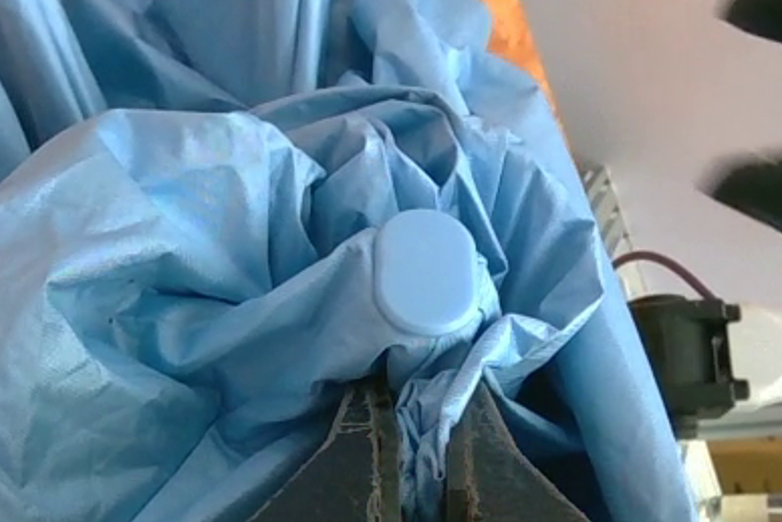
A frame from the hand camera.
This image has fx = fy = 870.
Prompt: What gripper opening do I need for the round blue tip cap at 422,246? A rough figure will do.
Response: around 14 mm

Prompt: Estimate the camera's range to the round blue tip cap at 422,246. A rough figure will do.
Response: around 126 mm

